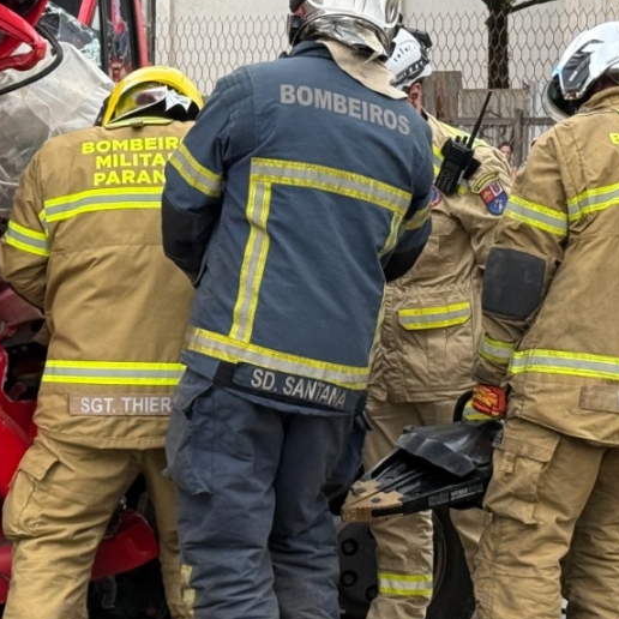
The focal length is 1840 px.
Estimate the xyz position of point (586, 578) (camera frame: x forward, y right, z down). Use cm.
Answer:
(455, 68, 66)

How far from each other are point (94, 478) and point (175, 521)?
262 mm

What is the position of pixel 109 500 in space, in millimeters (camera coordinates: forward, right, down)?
(4338, -472, 452)

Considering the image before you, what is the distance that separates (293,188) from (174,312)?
46 centimetres

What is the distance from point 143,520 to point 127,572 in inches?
6.1

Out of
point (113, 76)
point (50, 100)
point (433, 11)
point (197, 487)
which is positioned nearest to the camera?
point (197, 487)

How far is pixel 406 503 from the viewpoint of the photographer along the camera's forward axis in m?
4.35

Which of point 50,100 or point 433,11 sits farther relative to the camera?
point 433,11

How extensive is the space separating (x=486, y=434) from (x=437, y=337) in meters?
0.73

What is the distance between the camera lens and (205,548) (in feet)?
13.7

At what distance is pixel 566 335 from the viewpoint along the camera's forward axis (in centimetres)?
437

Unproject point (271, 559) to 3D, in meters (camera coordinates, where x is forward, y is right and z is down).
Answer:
(4.33, -0.09, 0.59)

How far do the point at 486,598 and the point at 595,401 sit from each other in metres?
0.55

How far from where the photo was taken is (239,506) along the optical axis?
4.12 metres

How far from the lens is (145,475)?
174 inches

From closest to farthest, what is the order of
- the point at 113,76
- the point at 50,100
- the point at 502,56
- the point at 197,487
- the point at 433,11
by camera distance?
the point at 197,487, the point at 50,100, the point at 113,76, the point at 502,56, the point at 433,11

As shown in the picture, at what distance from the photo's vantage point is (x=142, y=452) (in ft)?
14.3

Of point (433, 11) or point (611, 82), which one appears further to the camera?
point (433, 11)

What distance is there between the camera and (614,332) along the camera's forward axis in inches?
172

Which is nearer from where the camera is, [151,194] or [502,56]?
[151,194]

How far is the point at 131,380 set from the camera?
4.29 metres

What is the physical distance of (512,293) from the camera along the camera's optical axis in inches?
171

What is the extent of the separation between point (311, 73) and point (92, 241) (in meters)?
0.65
